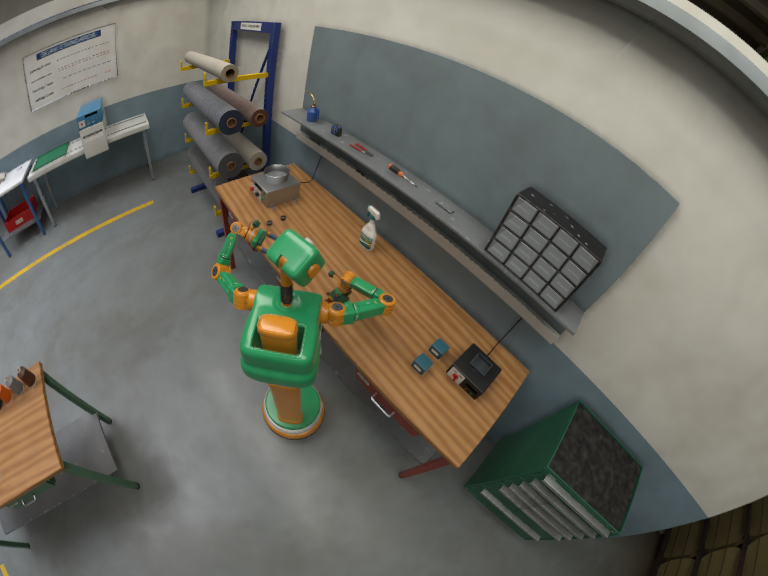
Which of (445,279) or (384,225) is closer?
(445,279)

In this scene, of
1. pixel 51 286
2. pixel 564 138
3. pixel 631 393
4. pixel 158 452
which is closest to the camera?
pixel 564 138

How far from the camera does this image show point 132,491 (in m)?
1.155

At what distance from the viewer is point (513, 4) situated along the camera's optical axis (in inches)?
28.76

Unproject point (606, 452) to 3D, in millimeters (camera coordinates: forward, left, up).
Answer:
(1119, -1172, -866)

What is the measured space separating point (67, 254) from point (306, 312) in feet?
11.328

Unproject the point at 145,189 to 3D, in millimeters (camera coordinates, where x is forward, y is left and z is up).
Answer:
(2932, 3112, 1285)

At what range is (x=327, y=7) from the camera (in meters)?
1.301

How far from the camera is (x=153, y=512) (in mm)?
1130

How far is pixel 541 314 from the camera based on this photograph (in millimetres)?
1306

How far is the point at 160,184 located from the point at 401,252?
3.461 meters

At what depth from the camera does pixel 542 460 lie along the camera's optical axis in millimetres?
1115

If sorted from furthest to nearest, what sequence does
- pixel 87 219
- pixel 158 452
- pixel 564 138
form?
pixel 87 219 > pixel 158 452 > pixel 564 138

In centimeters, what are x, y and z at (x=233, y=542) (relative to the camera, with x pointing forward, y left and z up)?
(120.2, 91.0, -153.9)

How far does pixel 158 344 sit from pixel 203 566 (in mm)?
1649

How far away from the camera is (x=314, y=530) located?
4.585 feet

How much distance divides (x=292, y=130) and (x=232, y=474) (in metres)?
2.546

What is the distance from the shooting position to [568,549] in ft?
4.757

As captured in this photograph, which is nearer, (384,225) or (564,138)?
(564,138)

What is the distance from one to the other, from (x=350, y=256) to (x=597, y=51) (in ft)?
5.195

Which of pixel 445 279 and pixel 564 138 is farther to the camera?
pixel 445 279

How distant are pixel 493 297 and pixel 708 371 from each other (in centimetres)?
118.5

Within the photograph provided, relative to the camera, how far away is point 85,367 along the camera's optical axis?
1.514m
